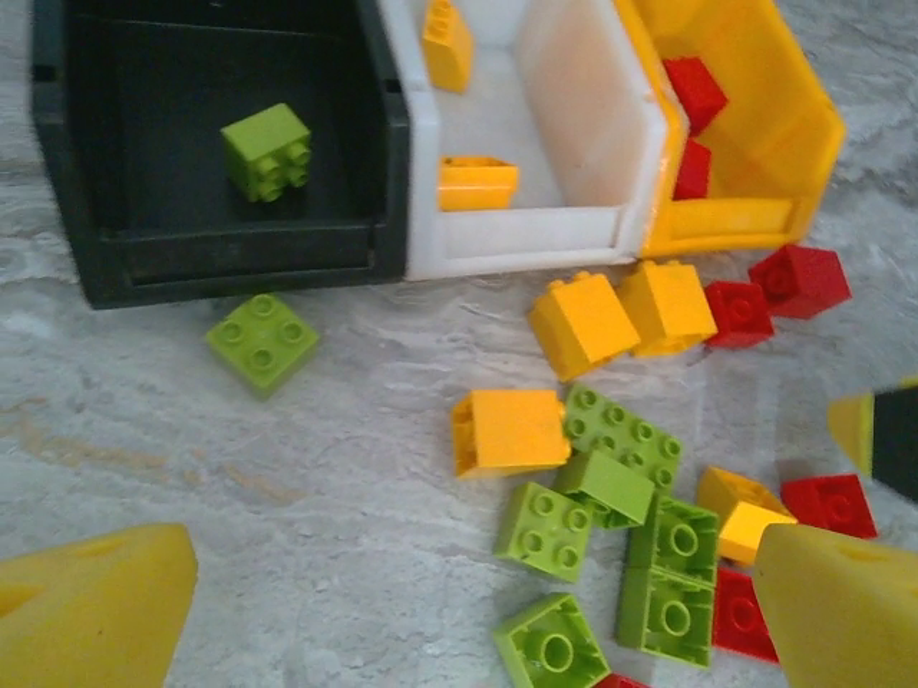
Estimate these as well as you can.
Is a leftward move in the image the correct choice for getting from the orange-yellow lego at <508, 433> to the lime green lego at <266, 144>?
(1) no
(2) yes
2
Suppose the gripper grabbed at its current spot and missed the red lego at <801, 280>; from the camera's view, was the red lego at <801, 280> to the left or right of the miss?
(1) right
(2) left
1
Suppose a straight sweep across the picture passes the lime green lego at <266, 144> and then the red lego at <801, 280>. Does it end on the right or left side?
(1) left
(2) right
2
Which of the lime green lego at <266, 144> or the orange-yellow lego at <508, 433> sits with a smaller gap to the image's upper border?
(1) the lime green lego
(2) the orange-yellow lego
1
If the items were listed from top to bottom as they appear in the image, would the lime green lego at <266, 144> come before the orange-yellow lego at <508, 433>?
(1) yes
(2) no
1
